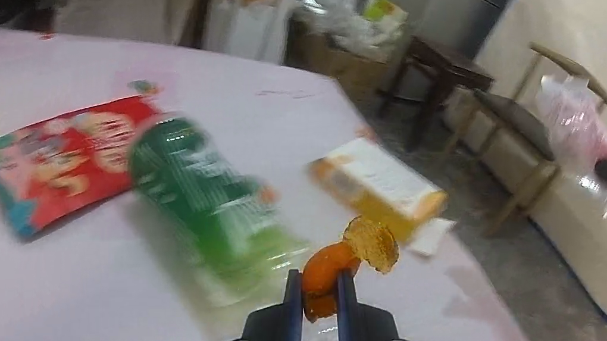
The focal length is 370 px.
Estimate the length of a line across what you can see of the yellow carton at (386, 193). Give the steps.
Real size ≈ 14.9 cm
Edges: (329, 153), (443, 233)
Apparent size = √((443 - 329)² + (233 - 153)²) = 139 px
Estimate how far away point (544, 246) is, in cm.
140.2
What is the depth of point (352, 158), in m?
0.371
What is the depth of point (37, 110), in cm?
30.8
